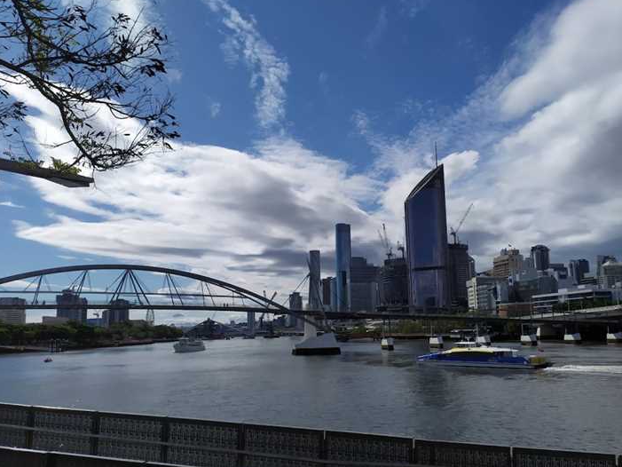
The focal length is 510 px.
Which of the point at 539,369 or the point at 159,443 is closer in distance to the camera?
the point at 159,443

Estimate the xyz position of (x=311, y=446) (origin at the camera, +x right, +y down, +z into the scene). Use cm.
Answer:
(2, 401, 948)

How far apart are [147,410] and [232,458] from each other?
91.5ft

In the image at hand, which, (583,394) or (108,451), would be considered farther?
(583,394)

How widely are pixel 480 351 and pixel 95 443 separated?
64.6 meters

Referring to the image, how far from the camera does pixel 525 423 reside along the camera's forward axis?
90.7ft

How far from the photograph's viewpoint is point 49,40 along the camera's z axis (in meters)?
7.02

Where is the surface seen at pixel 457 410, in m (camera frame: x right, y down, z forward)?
(9.49, 11.47, 32.38)

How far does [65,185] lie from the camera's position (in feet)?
23.9

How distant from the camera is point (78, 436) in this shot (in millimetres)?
8870

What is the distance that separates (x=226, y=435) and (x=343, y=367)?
64253 millimetres

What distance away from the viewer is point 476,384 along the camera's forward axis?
47.2 metres

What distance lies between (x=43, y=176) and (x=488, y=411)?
3135cm

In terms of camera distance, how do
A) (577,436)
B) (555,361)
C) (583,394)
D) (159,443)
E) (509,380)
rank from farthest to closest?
(555,361) > (509,380) > (583,394) > (577,436) > (159,443)

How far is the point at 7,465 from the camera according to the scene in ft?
20.1

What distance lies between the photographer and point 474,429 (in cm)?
2614

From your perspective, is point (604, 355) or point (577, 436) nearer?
point (577, 436)

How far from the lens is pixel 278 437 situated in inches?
387

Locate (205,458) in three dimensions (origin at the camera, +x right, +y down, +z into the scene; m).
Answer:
(-2.12, 4.52, 10.15)

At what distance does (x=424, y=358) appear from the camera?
73.1m

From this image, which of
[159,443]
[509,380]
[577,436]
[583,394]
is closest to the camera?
[159,443]

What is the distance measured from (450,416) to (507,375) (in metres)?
29.4

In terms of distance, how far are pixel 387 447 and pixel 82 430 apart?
6.90 m
